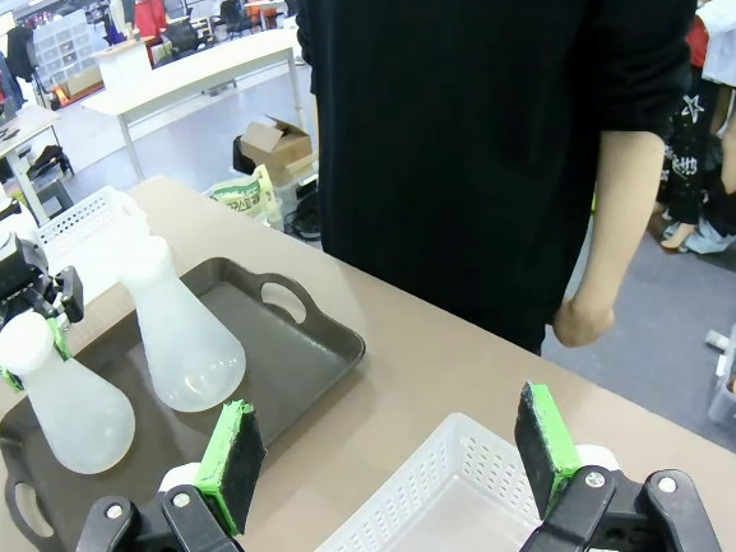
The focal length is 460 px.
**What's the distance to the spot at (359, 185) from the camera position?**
About 52.9 cm.

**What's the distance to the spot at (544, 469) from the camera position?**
About 10.3 cm.

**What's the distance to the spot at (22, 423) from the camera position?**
About 42.9 cm.

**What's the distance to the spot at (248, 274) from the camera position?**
About 57.4 cm.

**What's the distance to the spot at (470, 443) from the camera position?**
About 33.0 cm.

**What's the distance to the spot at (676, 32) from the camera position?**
About 29.8 cm.

